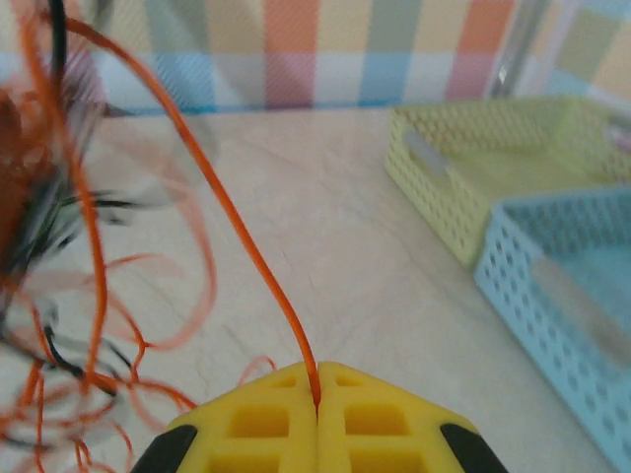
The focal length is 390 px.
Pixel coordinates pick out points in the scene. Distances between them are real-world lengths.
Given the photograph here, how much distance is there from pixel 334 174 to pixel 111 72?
40.5 cm

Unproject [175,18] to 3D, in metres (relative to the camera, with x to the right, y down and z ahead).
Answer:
(-0.202, -0.329, 0.575)

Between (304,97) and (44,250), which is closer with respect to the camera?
(44,250)

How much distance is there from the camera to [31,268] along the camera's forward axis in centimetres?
34.4

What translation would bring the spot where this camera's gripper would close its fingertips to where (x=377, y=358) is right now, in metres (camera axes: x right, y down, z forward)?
(0.049, 0.056, 0.200)

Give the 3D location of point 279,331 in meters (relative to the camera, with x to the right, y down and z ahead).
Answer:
(-0.025, 0.074, 0.307)

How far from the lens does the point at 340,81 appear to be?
691mm

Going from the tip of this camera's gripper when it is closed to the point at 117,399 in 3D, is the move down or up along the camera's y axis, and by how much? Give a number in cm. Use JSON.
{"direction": "down", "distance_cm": 7.4}

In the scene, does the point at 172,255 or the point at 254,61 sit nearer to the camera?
the point at 172,255

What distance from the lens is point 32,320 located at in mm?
302

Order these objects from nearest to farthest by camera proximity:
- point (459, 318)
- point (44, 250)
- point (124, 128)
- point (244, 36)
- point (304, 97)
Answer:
point (459, 318)
point (44, 250)
point (124, 128)
point (244, 36)
point (304, 97)

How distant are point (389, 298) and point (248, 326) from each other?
0.406ft

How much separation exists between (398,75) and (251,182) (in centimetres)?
40.6

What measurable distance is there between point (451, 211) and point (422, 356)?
0.484 feet

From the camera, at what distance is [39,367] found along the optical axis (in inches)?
10.73

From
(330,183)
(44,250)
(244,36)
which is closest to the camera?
(44,250)

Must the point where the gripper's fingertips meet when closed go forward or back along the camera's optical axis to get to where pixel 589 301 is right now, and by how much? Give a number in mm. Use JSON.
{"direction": "forward", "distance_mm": 140}

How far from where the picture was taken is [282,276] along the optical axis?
1.157ft

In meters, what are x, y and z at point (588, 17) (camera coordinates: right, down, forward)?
(0.420, -0.334, 0.583)

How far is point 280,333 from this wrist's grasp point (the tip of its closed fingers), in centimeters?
21.7

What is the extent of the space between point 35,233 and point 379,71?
0.58 meters

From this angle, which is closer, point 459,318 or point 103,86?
point 459,318

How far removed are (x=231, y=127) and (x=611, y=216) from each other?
0.48 meters

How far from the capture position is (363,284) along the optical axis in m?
0.35

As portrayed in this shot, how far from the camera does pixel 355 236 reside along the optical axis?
40.0 centimetres

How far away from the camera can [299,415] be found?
0.07 m

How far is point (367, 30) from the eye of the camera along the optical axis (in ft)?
2.11
